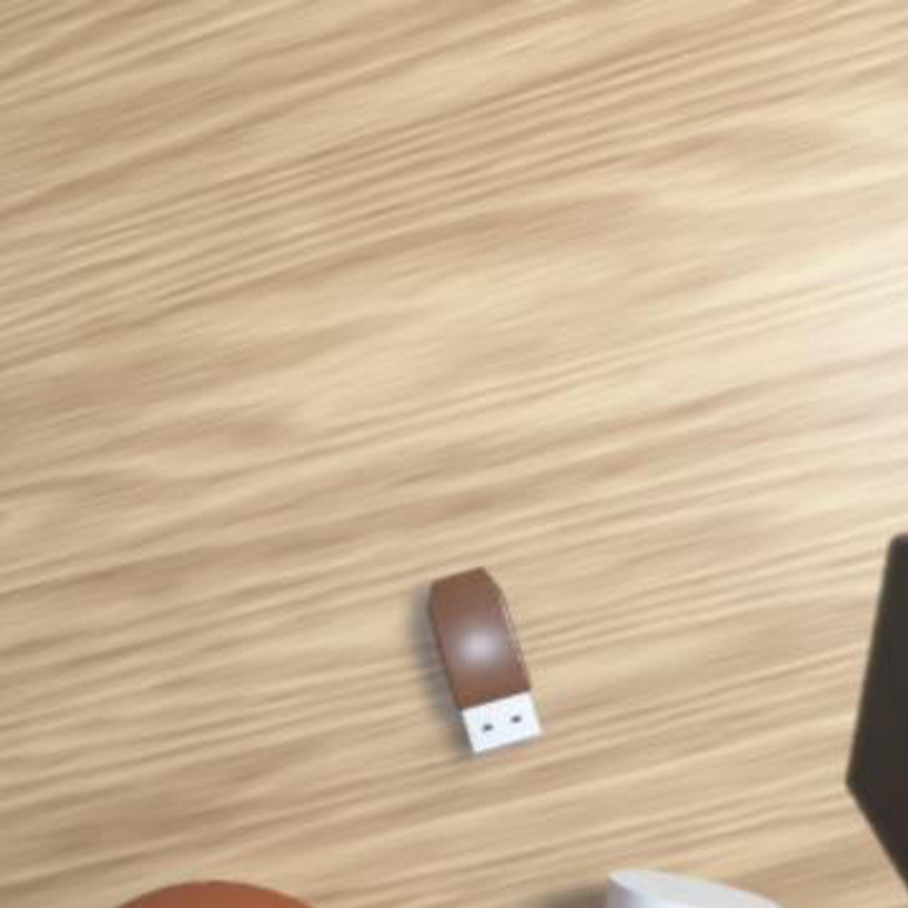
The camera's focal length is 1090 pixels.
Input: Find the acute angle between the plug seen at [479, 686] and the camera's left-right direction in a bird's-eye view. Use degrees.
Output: 73
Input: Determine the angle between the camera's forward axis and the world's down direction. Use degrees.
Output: 11
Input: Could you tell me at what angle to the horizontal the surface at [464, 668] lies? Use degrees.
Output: 1
